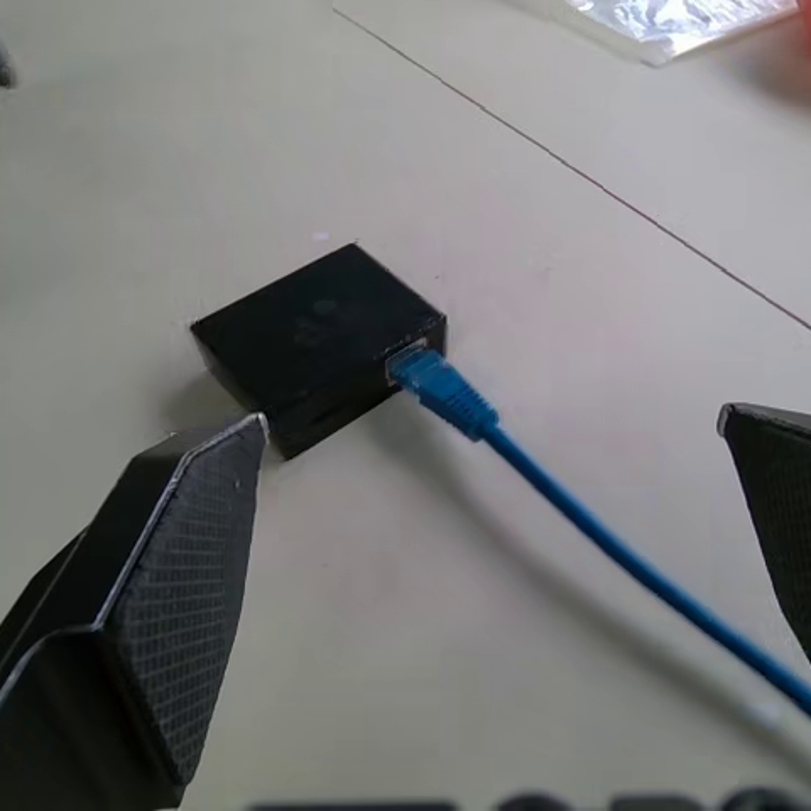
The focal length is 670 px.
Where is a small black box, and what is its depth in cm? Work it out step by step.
Location: (299, 350)
Edges: (237, 394), (408, 288)
Size in pixels = sqrt((408 - 237)**2 + (394 - 288)**2) = 201 px
Physical size ~ 5.8 cm
Depth = focal length * physical size / size in pixels = 670 * 5.8 / 201 = 19.3 cm
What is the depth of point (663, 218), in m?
0.25
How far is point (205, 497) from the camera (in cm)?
7.6
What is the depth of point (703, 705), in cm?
13.7
